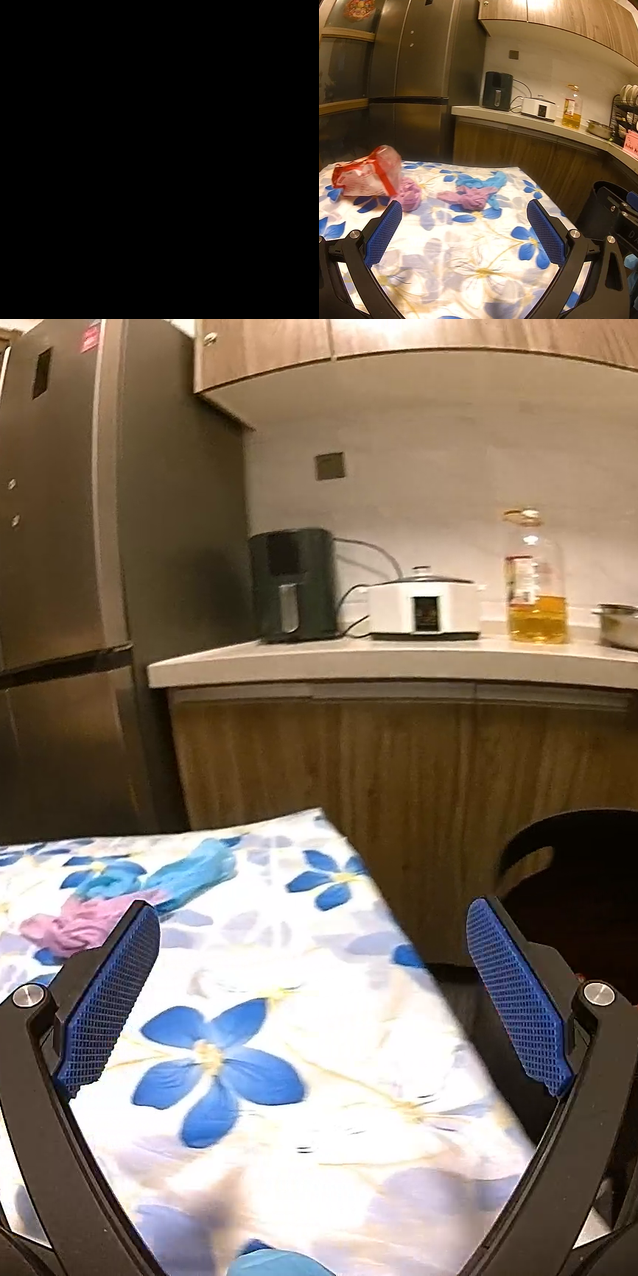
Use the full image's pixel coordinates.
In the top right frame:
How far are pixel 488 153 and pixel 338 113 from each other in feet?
3.725

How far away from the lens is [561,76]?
107.3cm

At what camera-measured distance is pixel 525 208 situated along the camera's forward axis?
1.089 feet

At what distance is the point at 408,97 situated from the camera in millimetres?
789

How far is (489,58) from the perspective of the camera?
1192mm

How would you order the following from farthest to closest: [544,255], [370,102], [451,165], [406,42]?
1. [370,102]
2. [406,42]
3. [451,165]
4. [544,255]

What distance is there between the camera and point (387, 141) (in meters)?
0.947

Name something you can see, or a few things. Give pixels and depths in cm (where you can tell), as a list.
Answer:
- crumpled pink glove (410, 193): 25.6 cm
- blue glove (489, 183)

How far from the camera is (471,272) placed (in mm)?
165

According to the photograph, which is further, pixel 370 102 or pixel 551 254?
pixel 370 102

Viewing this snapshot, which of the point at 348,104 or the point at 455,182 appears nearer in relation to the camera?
the point at 455,182

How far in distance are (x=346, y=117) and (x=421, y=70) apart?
72.3 cm

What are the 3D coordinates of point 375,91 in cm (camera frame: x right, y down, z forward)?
(-75.0, -51.6, 85.1)

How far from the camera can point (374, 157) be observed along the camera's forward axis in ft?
0.674

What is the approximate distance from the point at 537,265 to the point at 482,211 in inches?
6.00

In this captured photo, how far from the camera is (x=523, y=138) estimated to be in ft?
2.707

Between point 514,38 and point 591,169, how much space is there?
1.262 metres

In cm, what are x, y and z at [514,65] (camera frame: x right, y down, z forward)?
(34.6, -84.2, 115.9)
